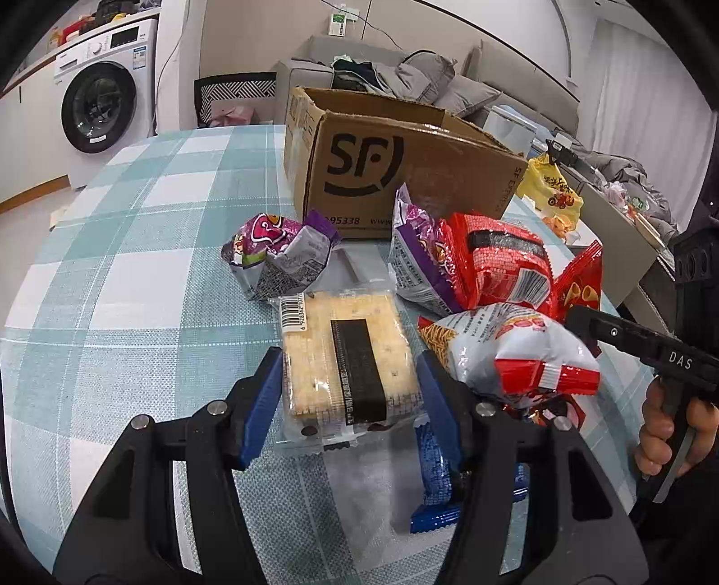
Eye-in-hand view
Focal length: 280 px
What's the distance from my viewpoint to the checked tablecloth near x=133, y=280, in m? 0.155 m
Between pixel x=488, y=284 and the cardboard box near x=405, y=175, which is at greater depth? The cardboard box near x=405, y=175
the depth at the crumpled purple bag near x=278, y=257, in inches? 5.4 in
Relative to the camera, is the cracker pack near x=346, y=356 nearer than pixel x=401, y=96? Yes
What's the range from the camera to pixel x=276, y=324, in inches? 6.4 in
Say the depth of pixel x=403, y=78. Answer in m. 1.127 m
